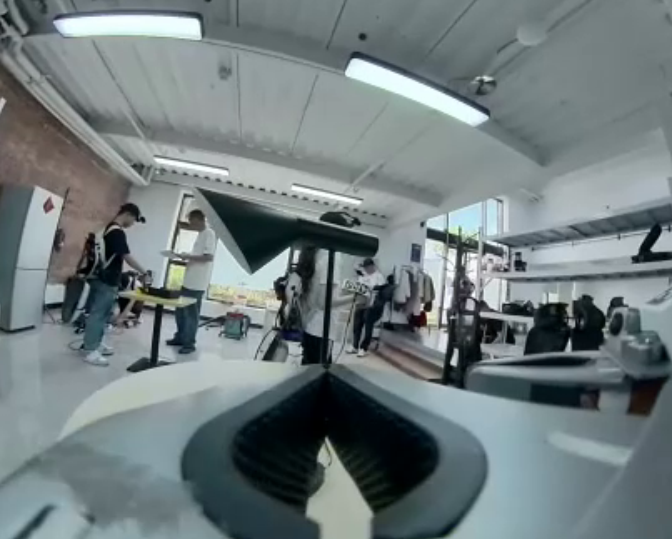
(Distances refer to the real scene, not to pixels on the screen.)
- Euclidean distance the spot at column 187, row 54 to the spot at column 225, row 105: 0.7 meters.
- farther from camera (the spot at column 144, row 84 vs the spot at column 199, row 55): The spot at column 144, row 84.
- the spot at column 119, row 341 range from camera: 2.1 meters.
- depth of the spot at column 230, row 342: 3.2 meters.
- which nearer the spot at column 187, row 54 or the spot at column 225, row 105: The spot at column 187, row 54.
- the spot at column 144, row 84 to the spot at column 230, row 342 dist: 3.2 meters.
